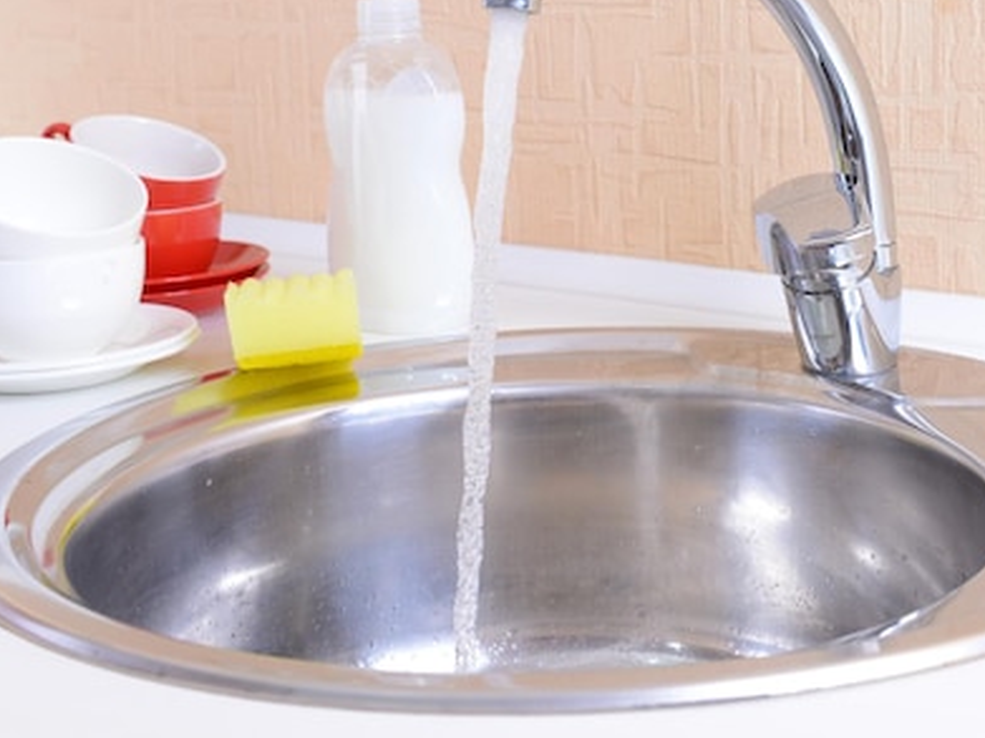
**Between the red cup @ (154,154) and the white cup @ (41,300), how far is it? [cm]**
24

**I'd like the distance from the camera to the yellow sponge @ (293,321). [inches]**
52

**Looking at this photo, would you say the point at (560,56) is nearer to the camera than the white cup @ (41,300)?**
No.

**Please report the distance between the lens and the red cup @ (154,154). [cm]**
151

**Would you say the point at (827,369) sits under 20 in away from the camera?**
No.

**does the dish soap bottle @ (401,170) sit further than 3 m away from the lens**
No.

